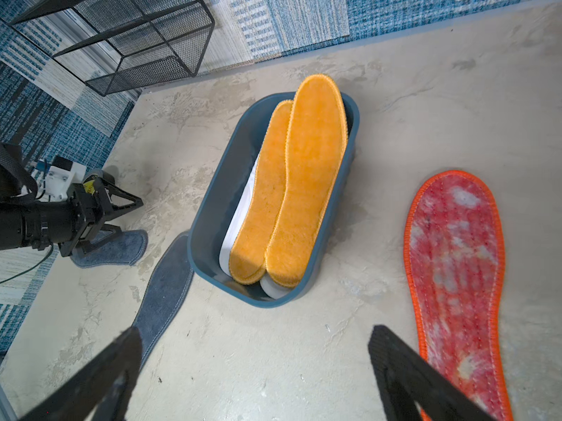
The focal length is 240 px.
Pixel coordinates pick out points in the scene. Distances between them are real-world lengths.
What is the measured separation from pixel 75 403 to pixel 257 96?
45.9cm

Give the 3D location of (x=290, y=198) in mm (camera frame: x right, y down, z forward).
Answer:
(10, -14, 298)

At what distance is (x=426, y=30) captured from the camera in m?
0.364

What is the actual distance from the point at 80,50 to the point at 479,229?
0.893 metres

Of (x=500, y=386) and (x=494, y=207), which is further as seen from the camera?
(x=494, y=207)

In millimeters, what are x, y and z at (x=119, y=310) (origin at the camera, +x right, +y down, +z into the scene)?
(-276, 159, 375)

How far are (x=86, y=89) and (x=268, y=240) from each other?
0.693m

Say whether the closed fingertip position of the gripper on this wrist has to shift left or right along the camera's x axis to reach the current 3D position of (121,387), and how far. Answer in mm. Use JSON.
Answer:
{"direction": "left", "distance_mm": 46}

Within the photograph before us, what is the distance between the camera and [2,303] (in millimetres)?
490

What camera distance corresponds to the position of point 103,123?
0.643 metres

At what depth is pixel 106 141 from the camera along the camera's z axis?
656 mm

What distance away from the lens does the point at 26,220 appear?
0.915 ft

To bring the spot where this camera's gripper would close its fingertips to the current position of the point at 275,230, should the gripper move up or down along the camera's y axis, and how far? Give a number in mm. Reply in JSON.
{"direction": "up", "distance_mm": 27}

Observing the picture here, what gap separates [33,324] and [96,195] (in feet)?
1.196

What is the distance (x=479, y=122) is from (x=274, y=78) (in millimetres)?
313

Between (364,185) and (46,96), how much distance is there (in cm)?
75.0

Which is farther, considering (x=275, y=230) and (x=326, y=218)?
(x=275, y=230)

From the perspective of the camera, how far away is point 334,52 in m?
0.410

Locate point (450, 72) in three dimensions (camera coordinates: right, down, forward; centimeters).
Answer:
(20.9, -16.2, 31.9)

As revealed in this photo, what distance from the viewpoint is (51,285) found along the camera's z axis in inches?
18.71

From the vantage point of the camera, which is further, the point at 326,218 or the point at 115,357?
the point at 326,218

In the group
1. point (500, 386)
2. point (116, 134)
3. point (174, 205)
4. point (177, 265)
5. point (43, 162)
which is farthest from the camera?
point (116, 134)

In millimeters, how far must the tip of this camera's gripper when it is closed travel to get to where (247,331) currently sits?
215

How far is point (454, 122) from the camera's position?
0.964ft

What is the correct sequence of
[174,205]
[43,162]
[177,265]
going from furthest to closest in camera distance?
[43,162] → [174,205] → [177,265]

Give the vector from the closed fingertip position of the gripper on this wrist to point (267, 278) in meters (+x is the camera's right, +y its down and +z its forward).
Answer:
(-0.007, 0.025, 0.188)

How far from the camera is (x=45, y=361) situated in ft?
1.300
